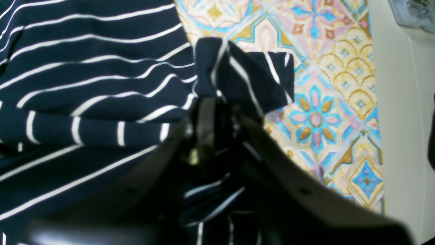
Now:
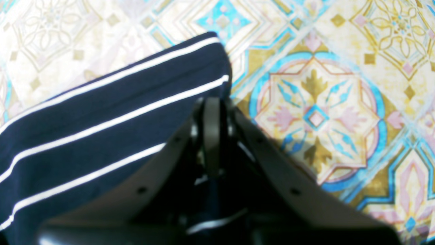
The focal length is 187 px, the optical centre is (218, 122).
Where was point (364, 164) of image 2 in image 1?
[240, 21]
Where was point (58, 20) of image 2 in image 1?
out of view
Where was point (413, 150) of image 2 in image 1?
[267, 18]
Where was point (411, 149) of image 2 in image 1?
[265, 17]
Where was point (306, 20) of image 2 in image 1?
out of view
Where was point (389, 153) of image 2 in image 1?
[254, 18]
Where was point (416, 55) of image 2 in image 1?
out of view
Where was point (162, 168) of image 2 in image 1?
on the gripper
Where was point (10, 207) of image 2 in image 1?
[3, 8]
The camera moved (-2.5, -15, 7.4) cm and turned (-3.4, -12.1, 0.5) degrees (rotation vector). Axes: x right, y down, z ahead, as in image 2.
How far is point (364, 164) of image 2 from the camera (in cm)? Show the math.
Match in image 1: (240, 21)
Lens distortion: small
Without the rotation = (240, 21) rotated by (3.4, 12.1, -0.5) degrees = (282, 0)
Shift in y = 0 - 164 = -164 px
Pixels from centre = 0 - 122 = -122 px
Depth = (focal length * move down - pixels from centre * move ahead) / shift = (187 * (-15) - (-122) * 7.4) / (-164) = (-2805 - (-902.8)) / (-164) = -1902.2 / (-164) = 11.6 cm
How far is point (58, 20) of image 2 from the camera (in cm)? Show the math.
Match in image 1: out of view, so can't triangulate
Estimated depth ~ 12.1 cm
